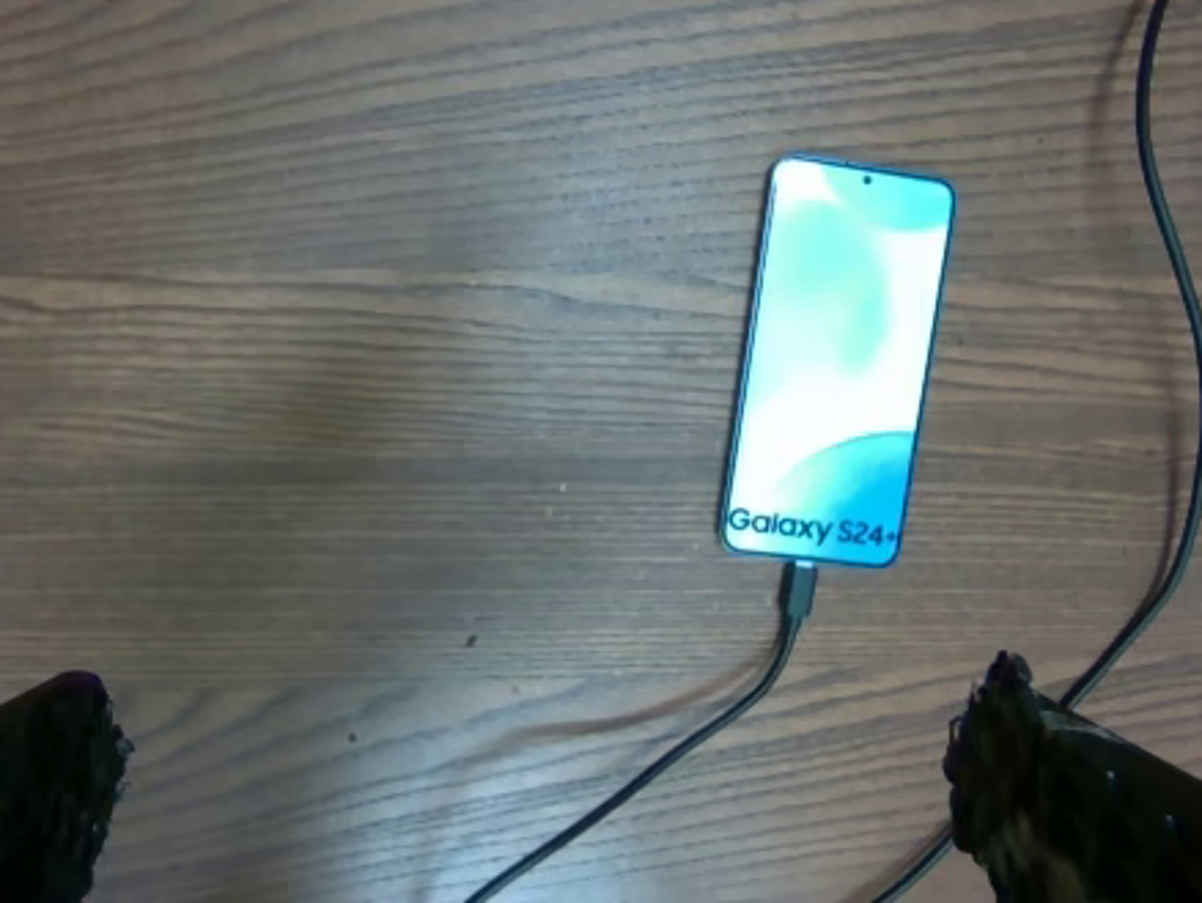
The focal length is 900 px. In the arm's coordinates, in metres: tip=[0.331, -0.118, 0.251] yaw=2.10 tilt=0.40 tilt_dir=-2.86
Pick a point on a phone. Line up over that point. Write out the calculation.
Phone: at (860, 220)
Going straight down, the gripper lands at: (480, 452)
Offset right in the picture ≈ 0.147 m
Offset up in the picture ≈ 0.093 m
Picture right, in the arm's axes = (cos(yaw), sin(yaw)) = (cos(2.10), sin(2.10)) = (-0.505, 0.863)
Picture up, in the arm's axes = (-sin(yaw), cos(yaw)) = (-0.863, -0.505)
Move = offset right × picture right + offset up × picture up = 0.147 × (-0.505, 0.863) + 0.093 × (-0.863, -0.505) = (-0.154, 0.080) m
Target = tip + move = (0.331, -0.118) + (-0.154, 0.080) = (0.177, -0.038) m
Length of the move = √((-0.154)² + 0.080²) = 0.174 m
Lined up before moving (within 0.02 m)? 0.174 ≥ 0.02, so no
